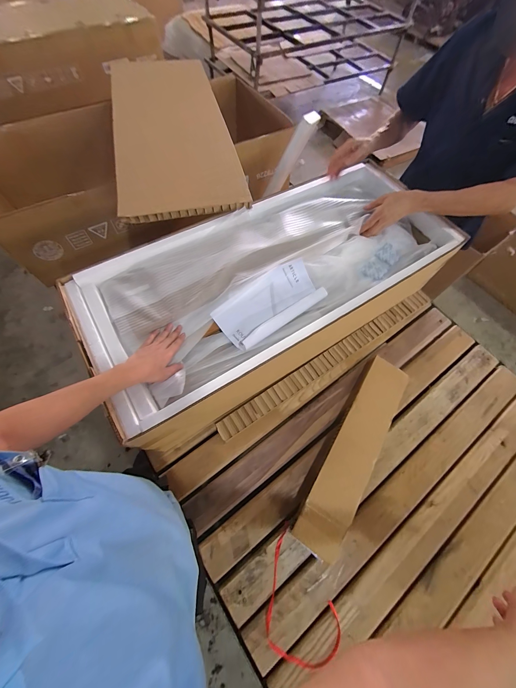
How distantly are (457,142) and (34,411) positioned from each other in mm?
1262

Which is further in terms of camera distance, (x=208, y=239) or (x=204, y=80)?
(x=204, y=80)

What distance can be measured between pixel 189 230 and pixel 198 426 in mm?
587

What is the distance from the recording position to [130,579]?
0.268 meters

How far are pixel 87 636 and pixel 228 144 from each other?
1743mm

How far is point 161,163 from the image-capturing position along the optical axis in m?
1.402

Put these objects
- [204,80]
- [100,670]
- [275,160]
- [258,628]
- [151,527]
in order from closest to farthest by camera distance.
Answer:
[100,670]
[151,527]
[258,628]
[275,160]
[204,80]

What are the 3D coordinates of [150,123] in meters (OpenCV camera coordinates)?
(-0.544, -1.118, 1.308)

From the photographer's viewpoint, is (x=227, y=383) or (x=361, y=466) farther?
(x=361, y=466)

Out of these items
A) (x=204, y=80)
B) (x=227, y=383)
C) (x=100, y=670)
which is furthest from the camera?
(x=204, y=80)

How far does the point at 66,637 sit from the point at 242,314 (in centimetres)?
61.3

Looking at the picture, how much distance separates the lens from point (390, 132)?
896 millimetres

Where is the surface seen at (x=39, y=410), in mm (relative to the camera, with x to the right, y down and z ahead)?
(-361, 110, 426)

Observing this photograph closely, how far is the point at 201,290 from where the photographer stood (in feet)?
2.250

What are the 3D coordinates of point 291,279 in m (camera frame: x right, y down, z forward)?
(0.097, -0.185, 0.739)

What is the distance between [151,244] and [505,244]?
243.4cm

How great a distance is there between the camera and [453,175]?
0.823 m

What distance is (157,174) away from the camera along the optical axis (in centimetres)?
144.4

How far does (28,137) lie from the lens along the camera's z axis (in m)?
1.053

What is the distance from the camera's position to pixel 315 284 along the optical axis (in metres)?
0.751

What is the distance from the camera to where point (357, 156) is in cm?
84.9

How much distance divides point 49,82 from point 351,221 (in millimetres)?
1985

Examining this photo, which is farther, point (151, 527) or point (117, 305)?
point (117, 305)
